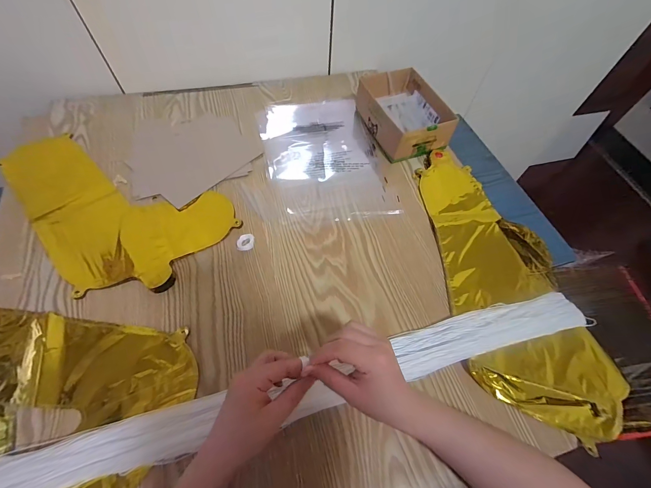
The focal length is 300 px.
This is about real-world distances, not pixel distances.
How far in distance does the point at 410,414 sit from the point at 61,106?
32.89 inches

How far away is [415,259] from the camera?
1.540 ft

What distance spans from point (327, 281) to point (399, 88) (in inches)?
18.39

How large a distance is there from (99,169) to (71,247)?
0.162m

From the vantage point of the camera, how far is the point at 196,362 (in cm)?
37.4

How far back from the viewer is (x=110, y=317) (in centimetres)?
40.0

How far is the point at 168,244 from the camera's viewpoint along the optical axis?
1.485ft

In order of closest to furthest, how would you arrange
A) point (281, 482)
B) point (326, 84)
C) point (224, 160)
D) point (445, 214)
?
point (281, 482)
point (445, 214)
point (224, 160)
point (326, 84)

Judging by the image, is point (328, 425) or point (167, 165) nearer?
point (328, 425)

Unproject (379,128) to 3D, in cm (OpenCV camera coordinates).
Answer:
(10.6, -22.6, 57.7)

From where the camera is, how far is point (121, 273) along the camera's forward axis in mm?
429

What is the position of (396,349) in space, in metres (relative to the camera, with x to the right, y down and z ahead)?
(0.094, 0.138, 0.389)

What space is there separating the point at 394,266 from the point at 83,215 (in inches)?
19.88

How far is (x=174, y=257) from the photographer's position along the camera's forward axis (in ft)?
1.454

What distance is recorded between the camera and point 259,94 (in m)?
0.663

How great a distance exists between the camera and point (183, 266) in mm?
438

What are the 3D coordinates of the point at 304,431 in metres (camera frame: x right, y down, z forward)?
(-0.025, 0.217, 0.343)

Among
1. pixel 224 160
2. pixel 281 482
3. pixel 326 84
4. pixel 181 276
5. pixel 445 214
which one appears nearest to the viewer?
pixel 281 482

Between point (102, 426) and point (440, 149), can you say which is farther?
point (440, 149)

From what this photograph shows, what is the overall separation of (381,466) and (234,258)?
1.073 ft

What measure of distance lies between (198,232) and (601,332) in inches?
41.35

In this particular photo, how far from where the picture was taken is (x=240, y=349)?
1.270ft

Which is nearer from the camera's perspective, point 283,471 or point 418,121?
point 283,471
